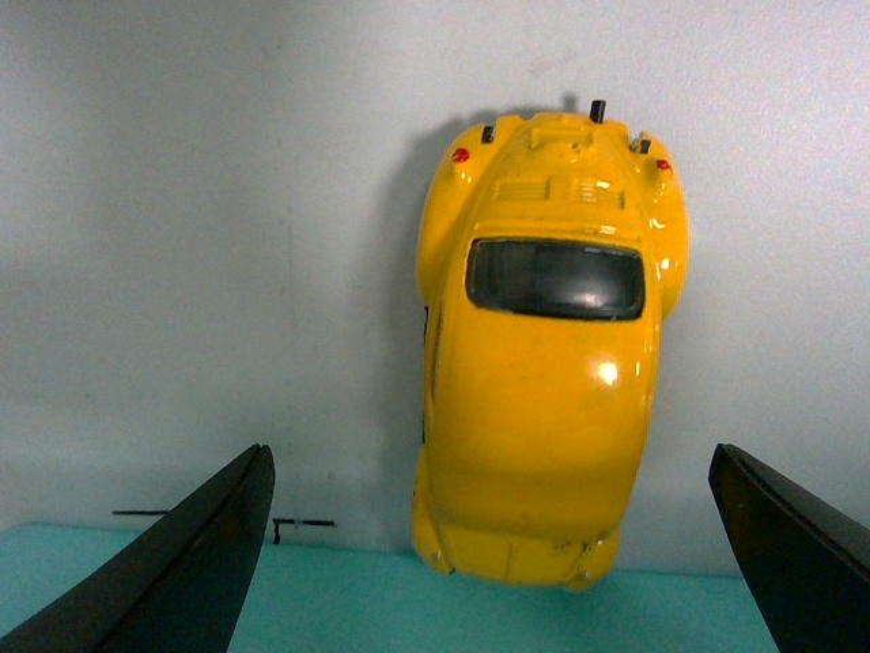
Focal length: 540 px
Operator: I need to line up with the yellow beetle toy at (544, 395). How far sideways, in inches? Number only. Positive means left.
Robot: -0.3
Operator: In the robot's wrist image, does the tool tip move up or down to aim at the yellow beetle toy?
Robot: up
